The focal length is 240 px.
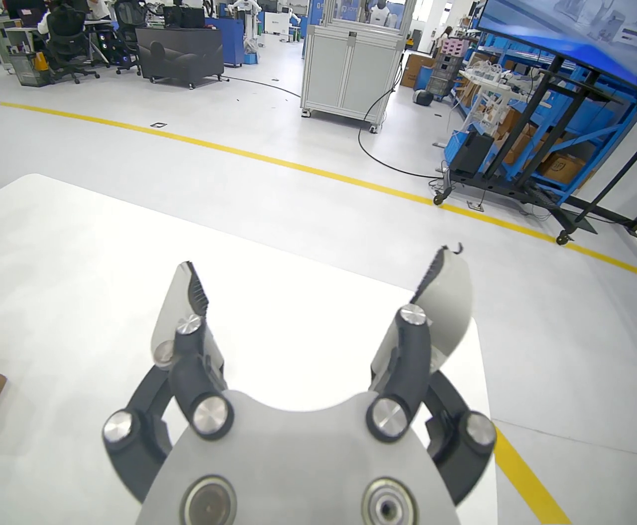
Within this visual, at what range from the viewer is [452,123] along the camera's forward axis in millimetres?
3422

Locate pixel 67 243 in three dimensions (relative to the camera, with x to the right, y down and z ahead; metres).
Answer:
(-0.423, -0.019, 0.400)

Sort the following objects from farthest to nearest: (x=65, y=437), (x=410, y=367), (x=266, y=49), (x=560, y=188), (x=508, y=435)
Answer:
1. (x=266, y=49)
2. (x=560, y=188)
3. (x=508, y=435)
4. (x=65, y=437)
5. (x=410, y=367)

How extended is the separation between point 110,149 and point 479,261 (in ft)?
8.850

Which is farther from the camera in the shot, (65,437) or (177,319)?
(65,437)

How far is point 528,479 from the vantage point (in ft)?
2.266

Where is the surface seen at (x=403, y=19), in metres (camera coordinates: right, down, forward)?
(0.871, -2.126, 1.961)

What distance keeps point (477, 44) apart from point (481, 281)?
5.264 m

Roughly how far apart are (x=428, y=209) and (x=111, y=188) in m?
2.128

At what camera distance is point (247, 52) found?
12.560 feet

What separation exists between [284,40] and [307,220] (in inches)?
252.94

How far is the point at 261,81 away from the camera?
3.341 m

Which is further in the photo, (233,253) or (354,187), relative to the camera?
(354,187)

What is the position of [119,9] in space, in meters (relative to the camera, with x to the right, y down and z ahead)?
(-2.422, -3.182, 2.682)

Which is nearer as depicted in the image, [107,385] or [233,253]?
[107,385]

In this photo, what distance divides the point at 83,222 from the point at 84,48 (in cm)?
403.1

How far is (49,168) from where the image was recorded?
1.488m

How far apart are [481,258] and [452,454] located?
5.624 feet

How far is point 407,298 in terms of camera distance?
1.319 feet

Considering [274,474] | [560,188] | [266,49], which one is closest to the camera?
[274,474]

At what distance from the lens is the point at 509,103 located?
1927 millimetres

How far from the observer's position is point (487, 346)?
1023mm

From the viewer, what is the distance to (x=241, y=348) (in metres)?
0.321
